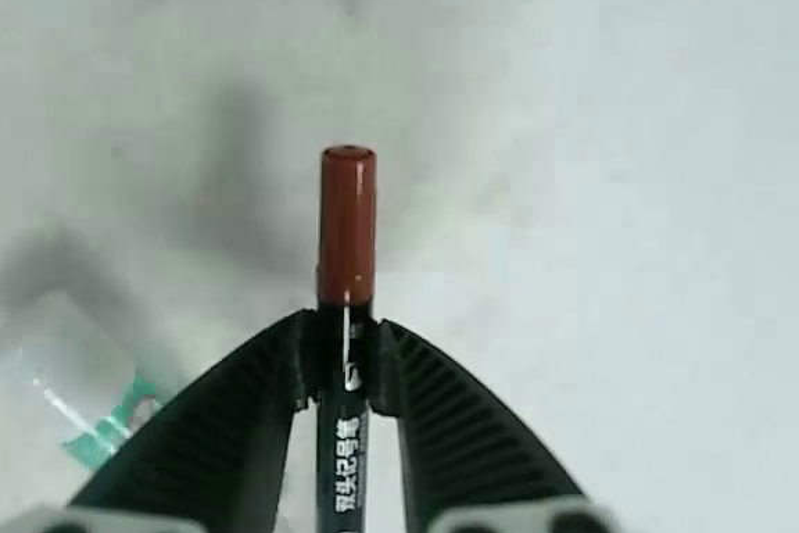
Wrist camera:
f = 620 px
Looking at the brown-capped marker, how wide is it? Measure in millimetres. Roughly is fine.
~11 millimeters
Compute the real length of the brown-capped marker. Measure in millimetres. Roughly is fine.
~30 millimeters
